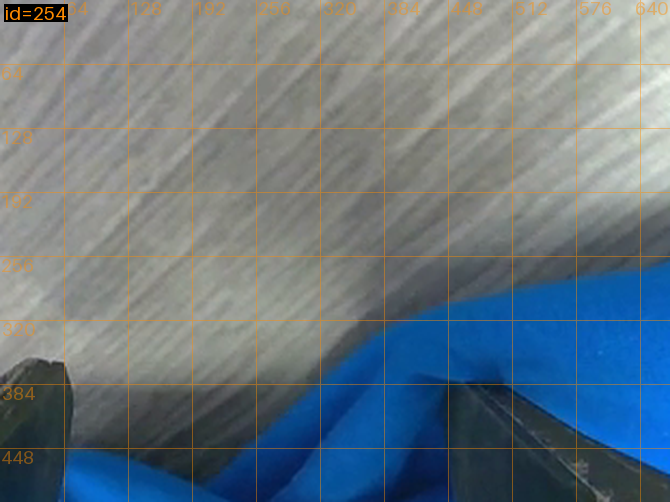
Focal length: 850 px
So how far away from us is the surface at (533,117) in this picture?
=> 13.2 centimeters
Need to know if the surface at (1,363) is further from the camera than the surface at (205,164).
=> yep
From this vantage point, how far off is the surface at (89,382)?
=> 16.6 centimeters
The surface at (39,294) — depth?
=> 15.7 centimeters
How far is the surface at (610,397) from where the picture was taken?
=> 14.4 centimeters
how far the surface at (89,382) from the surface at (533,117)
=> 9.8 centimeters
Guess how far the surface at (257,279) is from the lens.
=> 15.1 centimeters
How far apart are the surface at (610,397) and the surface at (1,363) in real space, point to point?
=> 11.6 centimeters
